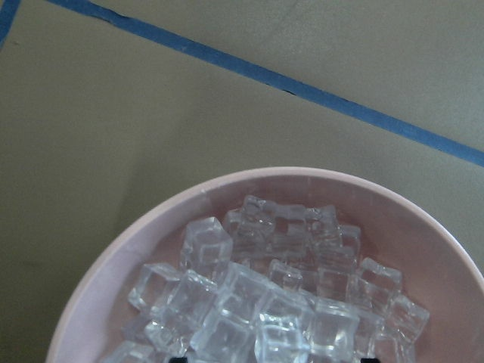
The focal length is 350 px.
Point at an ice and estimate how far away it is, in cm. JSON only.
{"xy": [159, 279], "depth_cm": 19.0}
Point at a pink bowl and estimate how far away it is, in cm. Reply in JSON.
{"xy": [402, 237], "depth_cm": 17.8}
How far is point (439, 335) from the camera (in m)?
0.19
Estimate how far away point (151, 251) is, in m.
0.19
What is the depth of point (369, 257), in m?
0.21
